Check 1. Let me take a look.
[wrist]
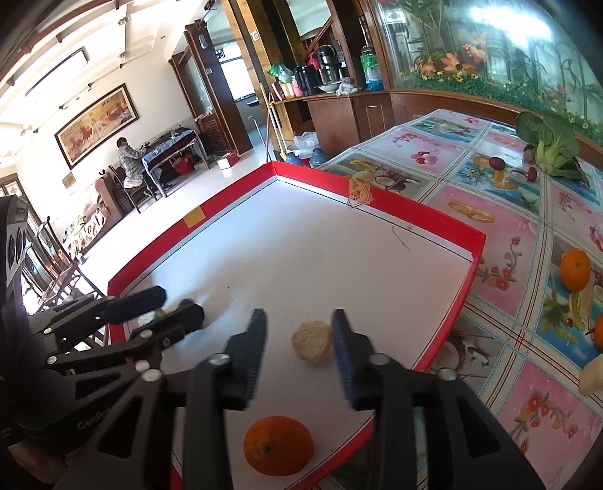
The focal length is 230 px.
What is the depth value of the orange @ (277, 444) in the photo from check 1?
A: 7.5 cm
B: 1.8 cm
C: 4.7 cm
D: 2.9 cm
A
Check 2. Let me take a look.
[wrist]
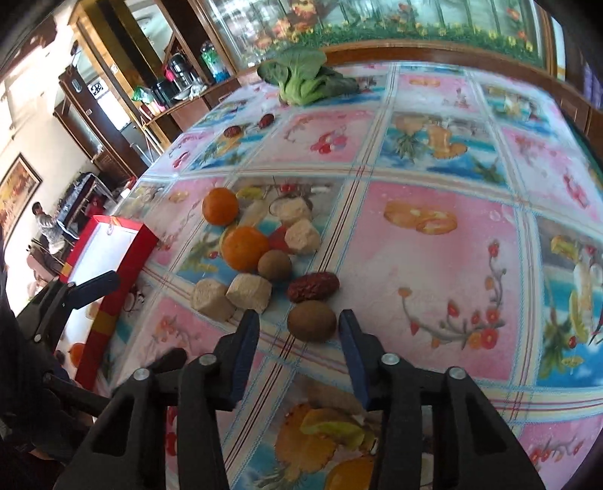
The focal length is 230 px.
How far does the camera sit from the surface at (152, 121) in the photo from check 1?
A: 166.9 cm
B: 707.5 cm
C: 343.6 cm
C
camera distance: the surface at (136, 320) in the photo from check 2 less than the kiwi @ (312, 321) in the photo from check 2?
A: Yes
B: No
B
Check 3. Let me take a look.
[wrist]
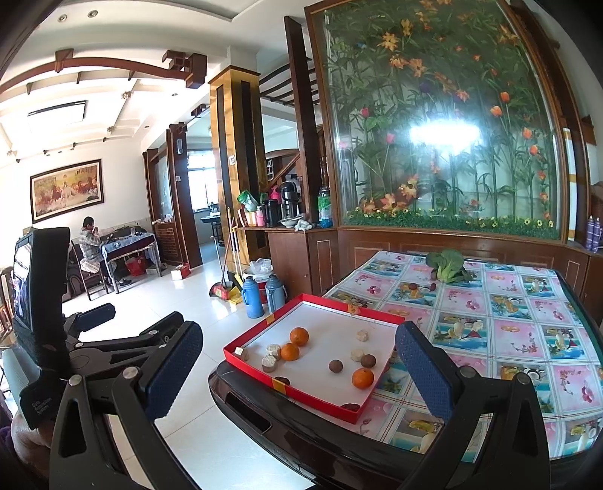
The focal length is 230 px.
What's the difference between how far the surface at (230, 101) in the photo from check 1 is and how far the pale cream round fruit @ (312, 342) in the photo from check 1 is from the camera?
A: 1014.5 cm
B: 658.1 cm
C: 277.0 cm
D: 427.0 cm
C
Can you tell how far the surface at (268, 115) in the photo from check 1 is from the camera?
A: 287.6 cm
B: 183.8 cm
B
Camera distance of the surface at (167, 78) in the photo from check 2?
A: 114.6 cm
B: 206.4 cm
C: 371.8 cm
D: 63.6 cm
A
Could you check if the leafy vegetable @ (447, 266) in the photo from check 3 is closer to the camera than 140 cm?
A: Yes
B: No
A
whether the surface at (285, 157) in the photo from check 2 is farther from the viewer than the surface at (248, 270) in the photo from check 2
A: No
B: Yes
B
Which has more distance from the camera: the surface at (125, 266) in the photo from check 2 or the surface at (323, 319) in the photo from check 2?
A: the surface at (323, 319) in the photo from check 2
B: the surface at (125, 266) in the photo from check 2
B
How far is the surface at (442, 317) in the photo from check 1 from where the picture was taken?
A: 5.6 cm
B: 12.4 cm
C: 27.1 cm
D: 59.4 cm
B
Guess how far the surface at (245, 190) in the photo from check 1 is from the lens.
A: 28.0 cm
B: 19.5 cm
A
